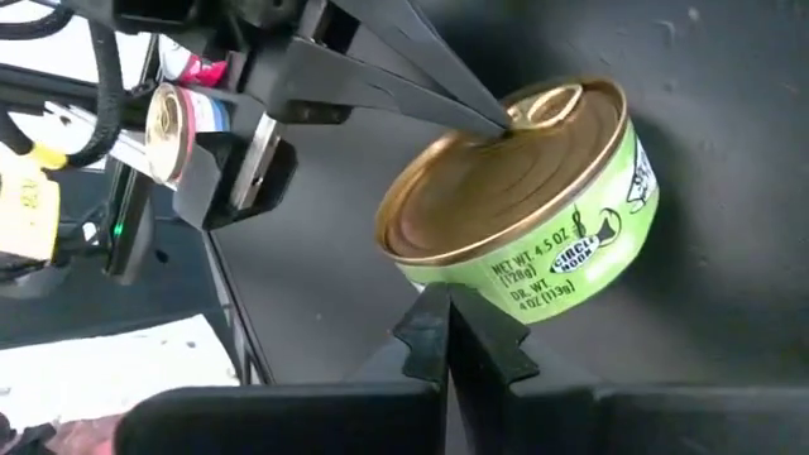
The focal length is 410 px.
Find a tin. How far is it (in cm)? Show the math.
Location: (515, 215)
Edge pixels: (411, 280), (640, 142)
Size in pixels = sqrt((640 - 411)**2 + (280 - 142)**2) = 267 px
Actual size ~ 7.8 cm
Distance from the camera = focal length * actual size / size in pixels = 410 * 7.8 / 267 = 12.0 cm
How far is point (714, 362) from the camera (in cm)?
13.3
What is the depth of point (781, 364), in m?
0.122
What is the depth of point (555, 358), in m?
0.065
